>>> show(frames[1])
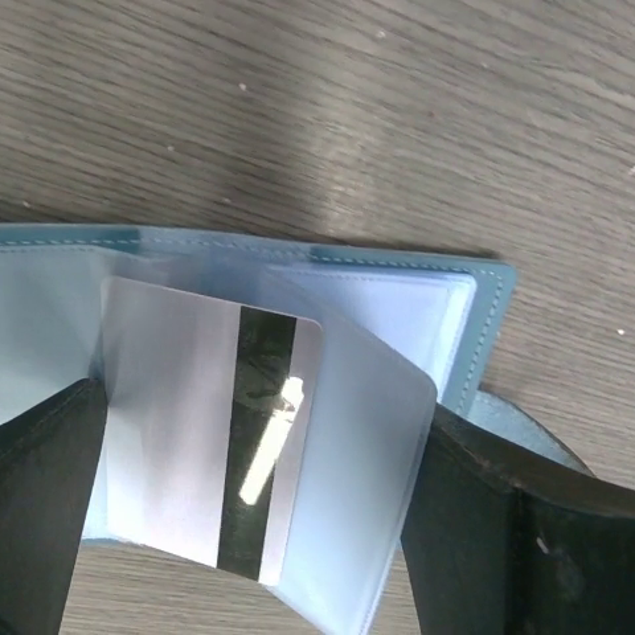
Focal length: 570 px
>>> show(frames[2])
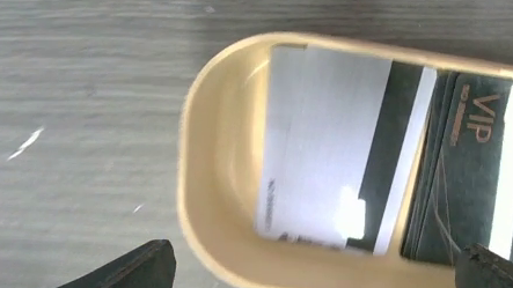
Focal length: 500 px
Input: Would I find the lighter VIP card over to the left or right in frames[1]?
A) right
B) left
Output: B
